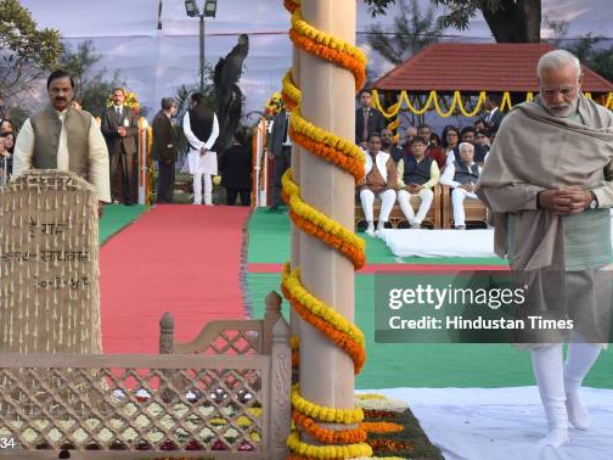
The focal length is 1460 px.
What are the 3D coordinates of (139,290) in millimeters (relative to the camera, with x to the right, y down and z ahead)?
(-1464, 527, 12806)

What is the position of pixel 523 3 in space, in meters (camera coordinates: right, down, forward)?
(4.29, -4.48, 28.90)

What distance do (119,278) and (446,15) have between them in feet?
57.1

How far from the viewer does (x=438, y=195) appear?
18.8 metres

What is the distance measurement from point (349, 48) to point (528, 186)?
4.05 ft

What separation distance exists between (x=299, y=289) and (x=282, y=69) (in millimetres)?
24366

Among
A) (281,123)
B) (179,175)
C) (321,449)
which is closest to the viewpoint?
(321,449)

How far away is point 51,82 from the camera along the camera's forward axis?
8290mm

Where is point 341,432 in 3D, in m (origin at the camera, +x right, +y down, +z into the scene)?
(0.14, 0.84, 6.05)

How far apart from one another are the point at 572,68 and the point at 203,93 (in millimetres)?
22103

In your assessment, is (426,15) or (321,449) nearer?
(321,449)

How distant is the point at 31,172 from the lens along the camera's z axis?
7.09 metres

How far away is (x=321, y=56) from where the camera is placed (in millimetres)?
5988

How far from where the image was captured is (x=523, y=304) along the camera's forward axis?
6769 millimetres

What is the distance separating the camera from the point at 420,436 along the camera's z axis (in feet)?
22.1

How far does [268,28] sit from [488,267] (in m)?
17.2

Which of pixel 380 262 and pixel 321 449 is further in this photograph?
pixel 380 262

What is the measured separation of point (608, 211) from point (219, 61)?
2062 centimetres

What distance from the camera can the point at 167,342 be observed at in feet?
23.7

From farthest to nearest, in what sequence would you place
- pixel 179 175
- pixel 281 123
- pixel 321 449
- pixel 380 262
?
pixel 179 175 → pixel 281 123 → pixel 380 262 → pixel 321 449

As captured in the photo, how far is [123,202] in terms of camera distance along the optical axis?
23643 mm

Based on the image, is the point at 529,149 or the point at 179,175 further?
the point at 179,175

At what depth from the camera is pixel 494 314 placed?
681 centimetres
